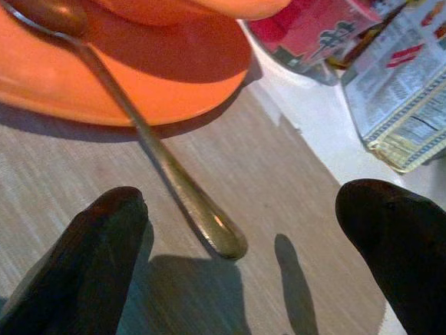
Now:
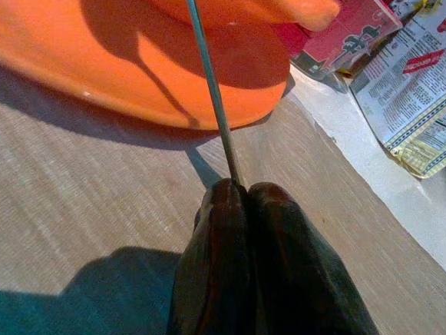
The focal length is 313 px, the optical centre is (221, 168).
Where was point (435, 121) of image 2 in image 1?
[411, 116]
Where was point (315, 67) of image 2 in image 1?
[294, 61]
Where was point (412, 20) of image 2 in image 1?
[401, 13]
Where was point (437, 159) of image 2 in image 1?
[417, 154]
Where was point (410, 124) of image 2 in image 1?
[386, 118]
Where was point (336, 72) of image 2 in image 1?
[328, 64]
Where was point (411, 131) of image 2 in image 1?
[387, 125]
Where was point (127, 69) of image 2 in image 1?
[72, 74]
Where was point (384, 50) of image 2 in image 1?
[374, 43]
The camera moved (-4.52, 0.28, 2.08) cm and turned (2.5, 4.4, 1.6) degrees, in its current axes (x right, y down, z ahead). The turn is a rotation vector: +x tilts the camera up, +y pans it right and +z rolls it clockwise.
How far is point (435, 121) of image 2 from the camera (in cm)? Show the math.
In image 1: (411, 116)
Lens distortion: small
Without the rotation = (411, 116) rotated by (-2.5, -4.4, -1.6) degrees = (377, 127)
Shift in x = 377 − 435 = -58 px
Pixels from centre = 377 − 221 = 156 px
Depth = (focal length × move right − pixels from centre × move ahead) / shift = (313 × (-4.52) − 156 × 2.08) / (-58) = (-1414.76 − 324.48) / (-58) = -1739.24 / (-58) = 30.0 cm
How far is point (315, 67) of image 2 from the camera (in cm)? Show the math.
In image 1: (294, 61)
Lens distortion: small
Without the rotation = (294, 61) rotated by (-2.5, -4.4, -1.6) degrees = (266, 76)
Shift in x = 266 − 315 = -49 px
Pixels from centre = 266 − 221 = 45 px
Depth = (focal length × move right − pixels from centre × move ahead) / shift = (313 × (-4.52) − 45 × 2.08) / (-49) = (-1414.76 − 93.6) / (-49) = -1508.36 / (-49) = 30.8 cm
